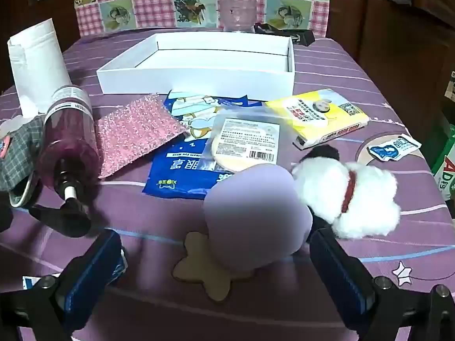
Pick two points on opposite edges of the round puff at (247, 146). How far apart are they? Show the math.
True size ~ 5.4 cm
Edges: (212, 142), (278, 150)
Size in pixels = sqrt((278 - 212)**2 + (150 - 142)**2) = 66 px
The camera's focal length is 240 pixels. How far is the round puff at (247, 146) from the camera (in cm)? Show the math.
Distance = focal length * true size / size in pixels = 240 * 5.4 / 66 = 19.6 cm
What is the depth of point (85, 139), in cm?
17.1
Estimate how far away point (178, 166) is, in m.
0.19
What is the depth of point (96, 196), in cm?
18.1
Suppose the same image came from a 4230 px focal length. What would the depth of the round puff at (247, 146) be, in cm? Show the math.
Distance = focal length * true size / size in pixels = 4230 * 5.4 / 66 = 346.1 cm
